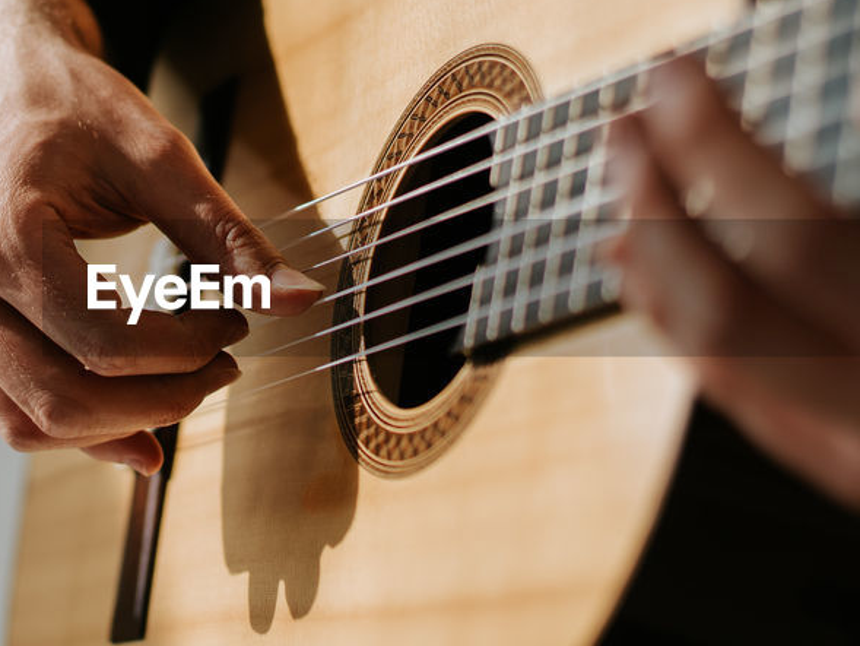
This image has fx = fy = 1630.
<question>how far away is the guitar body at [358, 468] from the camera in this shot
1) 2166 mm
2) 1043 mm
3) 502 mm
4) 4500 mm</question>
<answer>3</answer>
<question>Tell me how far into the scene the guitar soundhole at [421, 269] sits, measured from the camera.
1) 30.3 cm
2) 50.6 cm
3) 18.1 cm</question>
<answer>2</answer>
